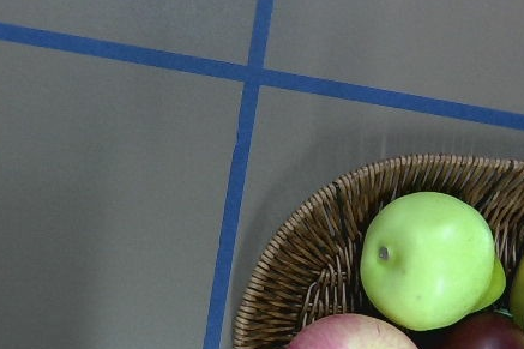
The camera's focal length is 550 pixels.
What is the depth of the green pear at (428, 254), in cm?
29.9
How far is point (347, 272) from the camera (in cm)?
34.5
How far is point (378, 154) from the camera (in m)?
0.353
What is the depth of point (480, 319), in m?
0.314
